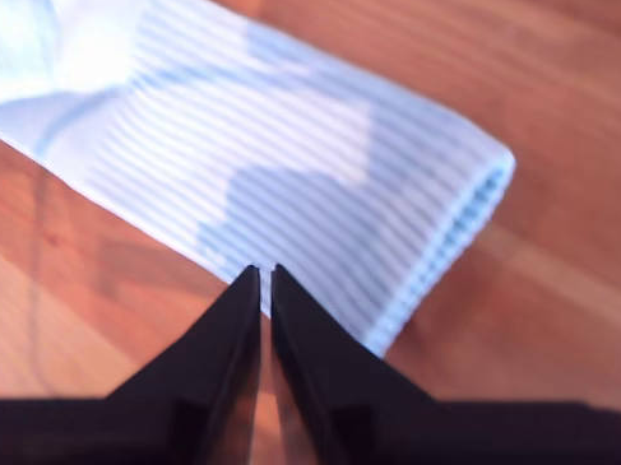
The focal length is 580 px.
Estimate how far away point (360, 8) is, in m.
0.138
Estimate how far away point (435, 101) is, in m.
0.132
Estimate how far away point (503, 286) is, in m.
0.129
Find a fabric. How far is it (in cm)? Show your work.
Pixel: (242, 145)
Edge pixels: (123, 216), (225, 10)
Size in pixels = sqrt((225 - 123)**2 + (216 - 10)**2) = 230 px
True size ~ 6.5 cm
Distance = focal length * true size / size in pixels = 580 * 6.5 / 230 = 16.4 cm
